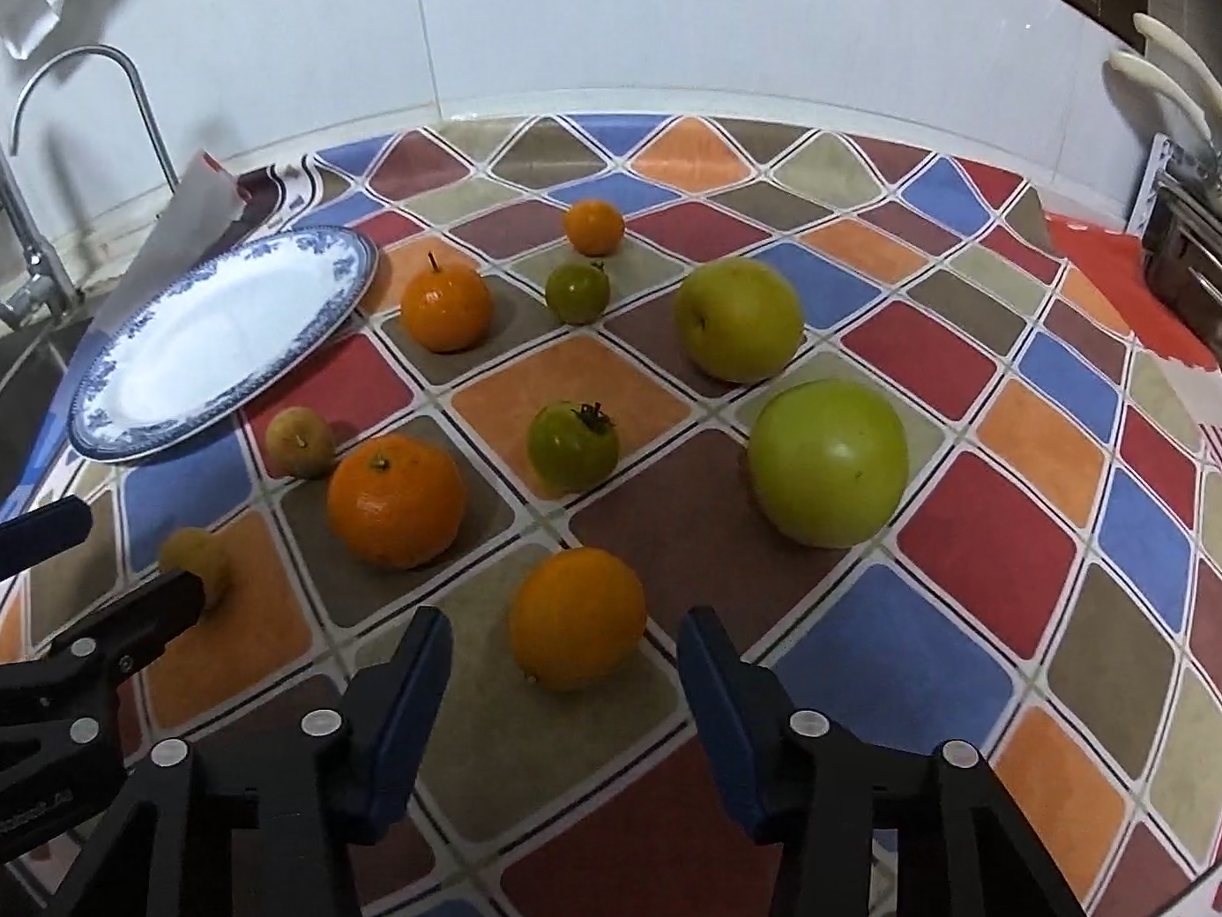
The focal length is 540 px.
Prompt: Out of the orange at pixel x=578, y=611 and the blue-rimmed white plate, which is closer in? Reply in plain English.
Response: Between the orange at pixel x=578, y=611 and the blue-rimmed white plate, the one closer to the camera is the orange.

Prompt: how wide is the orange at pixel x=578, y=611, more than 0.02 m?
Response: yes

